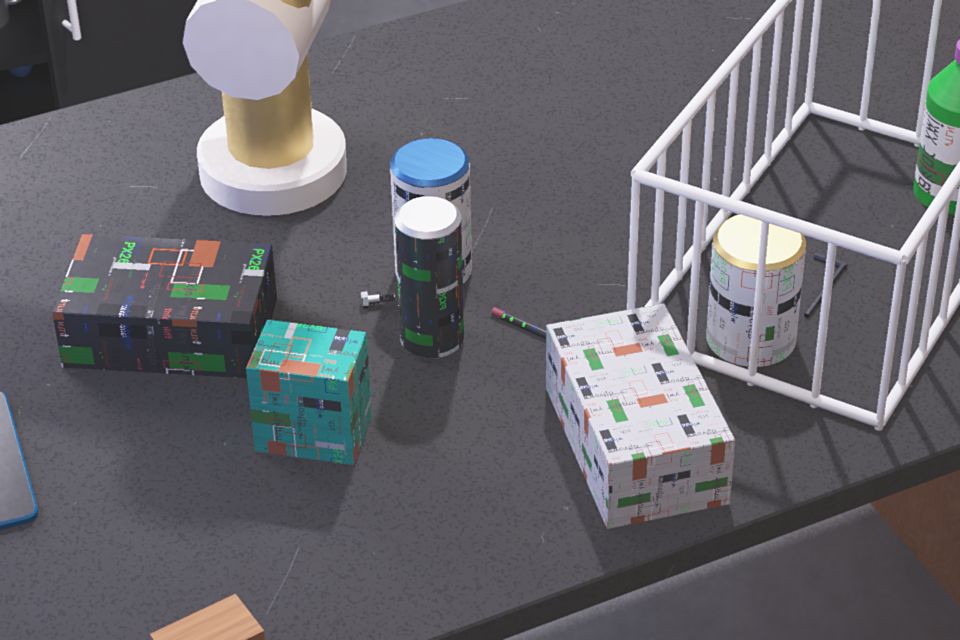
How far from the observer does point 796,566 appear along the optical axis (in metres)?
2.71

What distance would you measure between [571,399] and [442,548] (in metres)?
0.16

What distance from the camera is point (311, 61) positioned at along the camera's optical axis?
2165 mm

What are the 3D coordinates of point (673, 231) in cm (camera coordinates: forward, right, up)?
(195.1, 17.1, 7.8)

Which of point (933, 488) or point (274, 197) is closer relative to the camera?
point (274, 197)

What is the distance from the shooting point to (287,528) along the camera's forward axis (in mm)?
1678

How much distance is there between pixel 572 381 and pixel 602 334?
60 millimetres

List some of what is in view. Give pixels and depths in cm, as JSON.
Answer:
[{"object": "bolt", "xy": [375, 299], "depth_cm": 187.2}, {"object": "can", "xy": [742, 287], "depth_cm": 175.5}]

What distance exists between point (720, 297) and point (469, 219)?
22.9cm

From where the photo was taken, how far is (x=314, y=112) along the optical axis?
6.685 ft

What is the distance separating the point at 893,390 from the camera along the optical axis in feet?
5.82

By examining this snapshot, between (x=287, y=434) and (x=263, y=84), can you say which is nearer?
(x=287, y=434)

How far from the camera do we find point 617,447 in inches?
64.66

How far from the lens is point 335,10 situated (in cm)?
368.6

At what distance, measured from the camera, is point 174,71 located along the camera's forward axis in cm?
329.2

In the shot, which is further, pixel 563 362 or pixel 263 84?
pixel 263 84

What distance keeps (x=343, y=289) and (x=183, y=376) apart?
0.550 ft

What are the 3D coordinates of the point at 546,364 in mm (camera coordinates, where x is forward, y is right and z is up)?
(1777, 54, -36)
